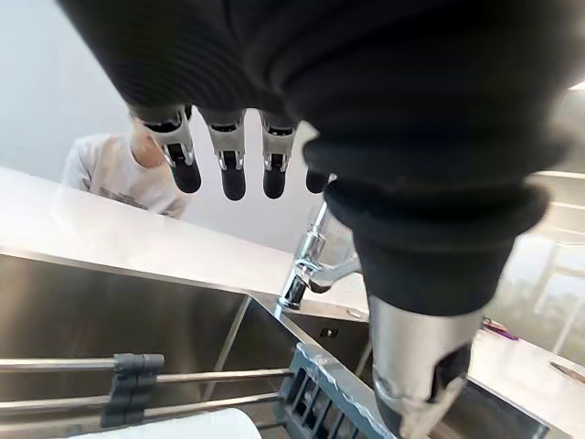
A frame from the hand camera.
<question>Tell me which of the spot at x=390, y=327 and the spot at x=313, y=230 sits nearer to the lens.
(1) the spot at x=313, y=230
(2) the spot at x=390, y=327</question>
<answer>2</answer>
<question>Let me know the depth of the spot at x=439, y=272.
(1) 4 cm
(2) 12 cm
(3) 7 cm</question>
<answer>3</answer>
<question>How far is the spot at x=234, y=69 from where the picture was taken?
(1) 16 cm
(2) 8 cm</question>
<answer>2</answer>
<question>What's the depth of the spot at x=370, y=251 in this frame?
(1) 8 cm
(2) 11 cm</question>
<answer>1</answer>
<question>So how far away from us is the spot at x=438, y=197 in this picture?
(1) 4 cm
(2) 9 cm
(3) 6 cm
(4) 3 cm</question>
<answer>3</answer>
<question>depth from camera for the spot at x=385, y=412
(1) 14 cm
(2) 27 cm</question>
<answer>1</answer>
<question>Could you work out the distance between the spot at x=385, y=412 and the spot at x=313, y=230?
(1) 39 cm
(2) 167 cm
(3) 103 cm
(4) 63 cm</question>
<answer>1</answer>
